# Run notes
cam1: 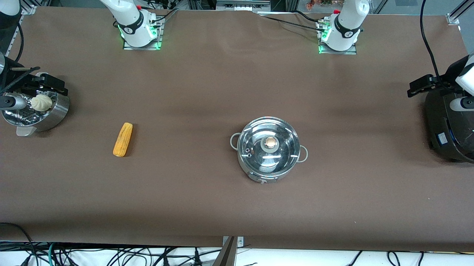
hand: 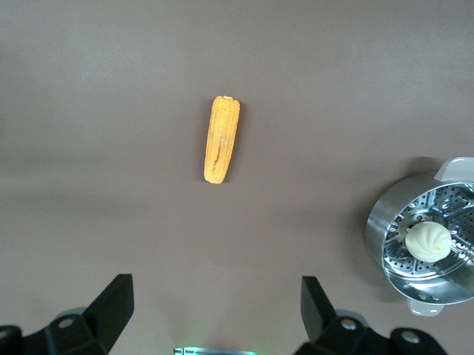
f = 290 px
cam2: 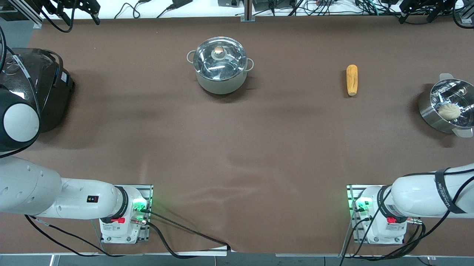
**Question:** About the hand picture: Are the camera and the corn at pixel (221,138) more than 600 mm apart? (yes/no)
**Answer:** no

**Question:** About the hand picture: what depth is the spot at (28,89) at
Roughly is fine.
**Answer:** 520 mm

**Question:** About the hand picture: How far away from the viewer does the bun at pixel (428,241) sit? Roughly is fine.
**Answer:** 533 mm

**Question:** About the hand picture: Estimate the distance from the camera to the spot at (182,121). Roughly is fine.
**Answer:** 529 mm

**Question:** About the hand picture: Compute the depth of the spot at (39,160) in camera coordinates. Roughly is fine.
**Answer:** 557 mm

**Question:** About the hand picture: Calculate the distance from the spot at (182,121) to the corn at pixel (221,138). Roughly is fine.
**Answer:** 91 mm

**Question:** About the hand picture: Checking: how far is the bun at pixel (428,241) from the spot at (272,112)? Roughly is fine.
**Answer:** 379 mm

